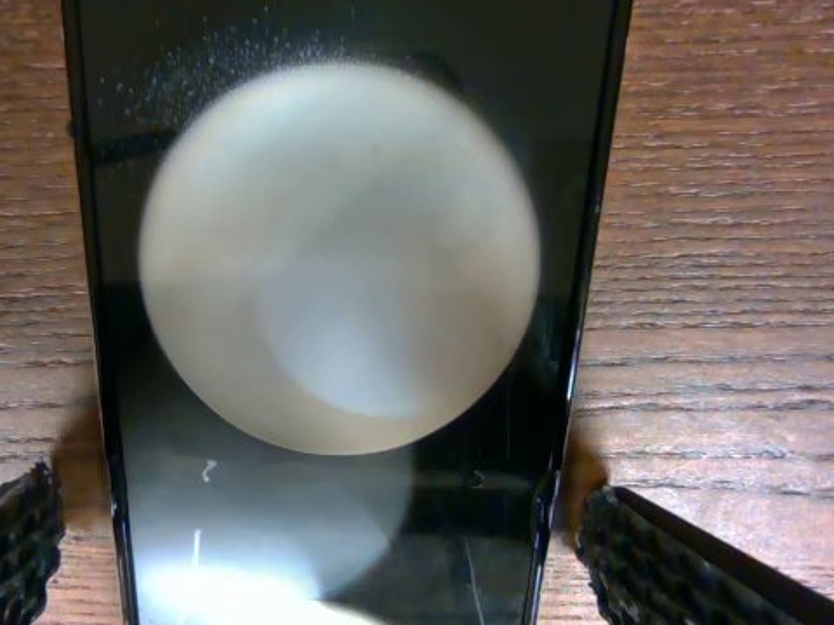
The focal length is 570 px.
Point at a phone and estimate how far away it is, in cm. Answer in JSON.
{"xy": [397, 535], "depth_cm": 9.8}
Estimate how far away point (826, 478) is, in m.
0.095
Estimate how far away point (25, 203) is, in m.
0.085
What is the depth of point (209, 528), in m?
0.098
